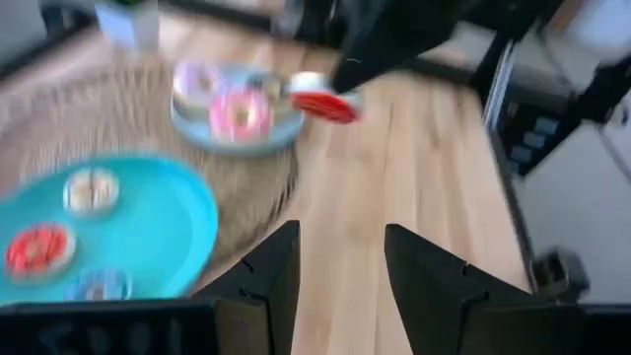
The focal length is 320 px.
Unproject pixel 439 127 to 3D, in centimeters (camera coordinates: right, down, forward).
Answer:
(21.5, -9.5, 56.8)

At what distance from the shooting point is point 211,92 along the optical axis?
437 millimetres

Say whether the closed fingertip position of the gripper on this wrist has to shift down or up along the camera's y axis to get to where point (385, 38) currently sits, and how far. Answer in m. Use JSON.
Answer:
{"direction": "up", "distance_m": 0.107}

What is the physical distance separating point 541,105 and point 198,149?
677 mm

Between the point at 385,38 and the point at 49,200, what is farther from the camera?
the point at 49,200

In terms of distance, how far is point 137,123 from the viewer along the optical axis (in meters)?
0.422

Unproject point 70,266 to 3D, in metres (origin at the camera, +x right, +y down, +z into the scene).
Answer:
(-0.228, 0.079, 0.290)

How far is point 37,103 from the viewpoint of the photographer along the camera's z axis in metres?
0.411

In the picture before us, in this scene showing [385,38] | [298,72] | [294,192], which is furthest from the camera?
[298,72]

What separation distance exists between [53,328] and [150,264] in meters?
0.310

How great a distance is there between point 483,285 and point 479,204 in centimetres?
44.9

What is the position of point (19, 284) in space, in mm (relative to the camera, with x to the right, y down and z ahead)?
(-254, 88, 268)

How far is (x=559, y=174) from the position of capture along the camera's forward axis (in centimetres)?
182.2

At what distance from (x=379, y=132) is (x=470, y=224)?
0.197m

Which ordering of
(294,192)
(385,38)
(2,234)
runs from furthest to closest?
(294,192) → (2,234) → (385,38)

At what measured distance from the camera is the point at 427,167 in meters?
0.495

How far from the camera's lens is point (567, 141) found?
70.1 cm

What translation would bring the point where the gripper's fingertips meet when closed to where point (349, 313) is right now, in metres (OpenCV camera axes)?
(0.022, 0.117, 0.219)

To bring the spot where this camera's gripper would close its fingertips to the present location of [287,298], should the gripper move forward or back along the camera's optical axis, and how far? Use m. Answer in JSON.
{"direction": "back", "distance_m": 0.032}

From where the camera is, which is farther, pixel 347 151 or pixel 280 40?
pixel 280 40

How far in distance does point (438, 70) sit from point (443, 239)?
0.407 metres

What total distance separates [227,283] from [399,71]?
2.252ft

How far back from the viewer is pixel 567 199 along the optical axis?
1.687m

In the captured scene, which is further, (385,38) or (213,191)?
(213,191)

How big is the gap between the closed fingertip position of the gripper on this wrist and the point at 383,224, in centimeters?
30.9

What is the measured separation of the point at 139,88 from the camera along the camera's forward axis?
0.466 meters

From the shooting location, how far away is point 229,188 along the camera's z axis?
38.8 cm
